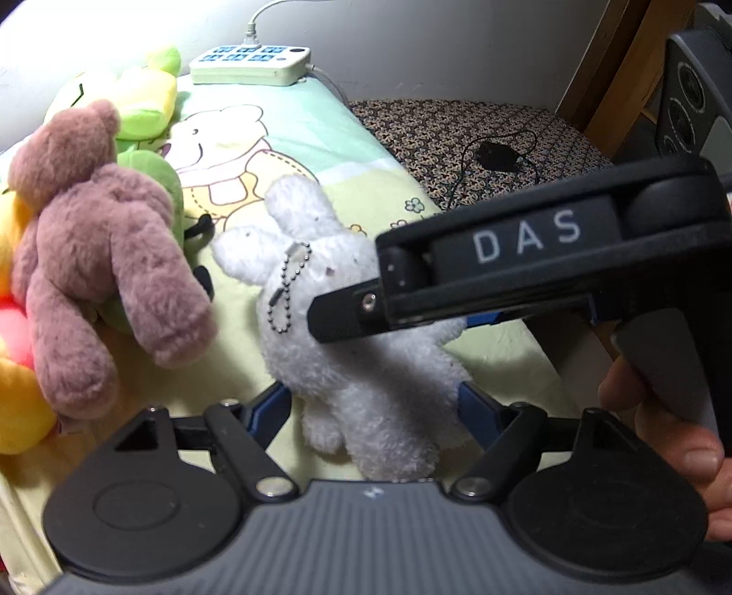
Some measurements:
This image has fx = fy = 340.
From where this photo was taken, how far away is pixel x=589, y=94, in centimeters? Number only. 76.7
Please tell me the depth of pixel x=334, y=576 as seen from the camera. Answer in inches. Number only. 1.5
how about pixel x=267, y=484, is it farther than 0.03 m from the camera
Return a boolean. True
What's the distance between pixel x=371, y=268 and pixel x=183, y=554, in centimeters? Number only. 10.2
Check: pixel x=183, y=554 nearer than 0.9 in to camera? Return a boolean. False
